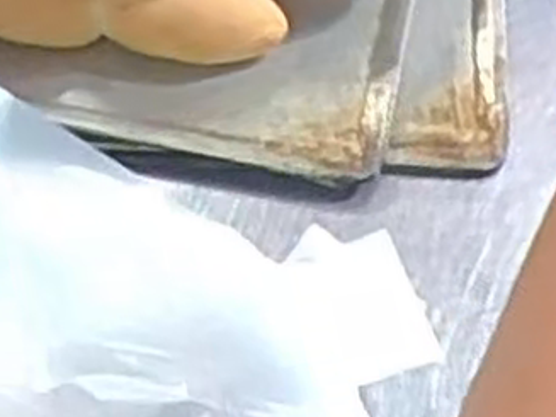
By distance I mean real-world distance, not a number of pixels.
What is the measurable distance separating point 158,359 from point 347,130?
0.143 m

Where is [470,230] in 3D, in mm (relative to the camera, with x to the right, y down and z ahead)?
(77, 9, 513)

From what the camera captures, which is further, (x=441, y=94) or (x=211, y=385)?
(x=441, y=94)

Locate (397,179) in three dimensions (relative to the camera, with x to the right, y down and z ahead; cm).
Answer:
(4.9, -1.2, 52.3)

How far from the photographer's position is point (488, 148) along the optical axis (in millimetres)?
531

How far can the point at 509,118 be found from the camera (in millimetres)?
538

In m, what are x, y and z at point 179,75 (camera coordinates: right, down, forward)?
(-0.042, -0.057, 0.539)

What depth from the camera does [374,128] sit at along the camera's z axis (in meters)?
0.528

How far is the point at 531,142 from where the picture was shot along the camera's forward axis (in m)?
0.531

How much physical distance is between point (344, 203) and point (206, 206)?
5.6 cm

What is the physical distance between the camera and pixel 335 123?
528 millimetres

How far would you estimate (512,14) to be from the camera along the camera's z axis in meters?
0.572

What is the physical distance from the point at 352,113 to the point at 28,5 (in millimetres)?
145

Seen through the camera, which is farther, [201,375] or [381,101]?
[381,101]

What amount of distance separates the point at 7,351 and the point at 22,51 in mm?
162

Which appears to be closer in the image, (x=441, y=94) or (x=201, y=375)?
(x=201, y=375)

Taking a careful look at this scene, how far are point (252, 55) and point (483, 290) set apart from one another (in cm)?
13.9

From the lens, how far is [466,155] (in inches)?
20.89

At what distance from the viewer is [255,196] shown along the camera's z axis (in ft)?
1.694

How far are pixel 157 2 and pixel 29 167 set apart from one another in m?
0.087

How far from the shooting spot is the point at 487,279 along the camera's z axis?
0.505 m
